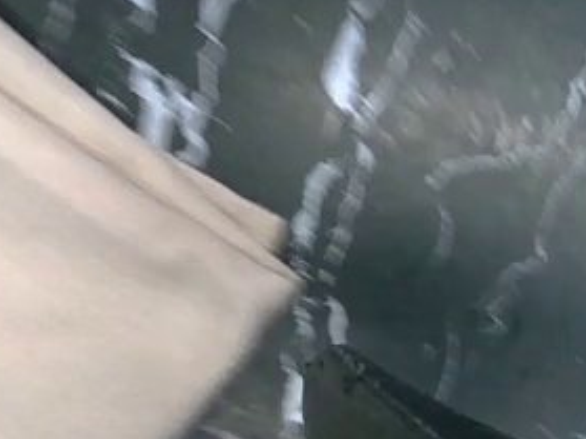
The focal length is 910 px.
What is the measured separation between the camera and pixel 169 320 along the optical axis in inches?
11.13

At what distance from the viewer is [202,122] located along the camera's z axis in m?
0.28

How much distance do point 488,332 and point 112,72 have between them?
13.8 cm

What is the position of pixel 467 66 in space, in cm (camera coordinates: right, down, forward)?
(4.7, -4.3, 27.6)

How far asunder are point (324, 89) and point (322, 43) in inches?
0.54

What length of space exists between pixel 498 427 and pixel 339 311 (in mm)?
55

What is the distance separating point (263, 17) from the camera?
282 millimetres

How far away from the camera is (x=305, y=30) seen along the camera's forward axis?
28.1cm

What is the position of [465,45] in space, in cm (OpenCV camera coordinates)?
(4.6, -4.9, 27.6)

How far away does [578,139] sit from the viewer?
0.897ft

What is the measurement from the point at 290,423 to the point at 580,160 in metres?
0.11

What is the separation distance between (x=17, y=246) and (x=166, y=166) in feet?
0.19

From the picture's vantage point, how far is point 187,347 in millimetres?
284

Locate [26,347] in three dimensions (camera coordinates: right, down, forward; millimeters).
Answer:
(-88, 42, 291)

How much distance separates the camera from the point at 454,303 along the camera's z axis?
0.28 metres

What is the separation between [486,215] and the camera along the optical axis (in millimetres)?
277

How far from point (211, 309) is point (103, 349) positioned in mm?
38

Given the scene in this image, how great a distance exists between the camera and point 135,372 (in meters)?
0.29
